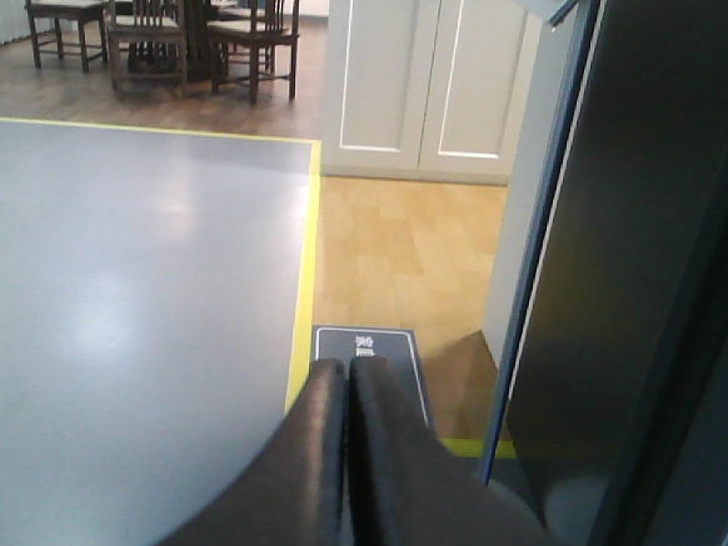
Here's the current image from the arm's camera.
Judging by eye, the tall dark panel at (x=637, y=230) is 3 feet from the camera.
Between the spot at pixel (x=222, y=265) and the spot at pixel (x=185, y=209), the nearer to the camera turns out to be the spot at pixel (x=222, y=265).
Of the pair the spot at pixel (x=88, y=155) and the spot at pixel (x=105, y=306), the one farther out is the spot at pixel (x=88, y=155).
In camera coordinates, the grey floor at (x=124, y=295) has a depth of 6 feet.
Seen from the camera, the spot at pixel (x=86, y=322) lies at a depth of 6 feet.
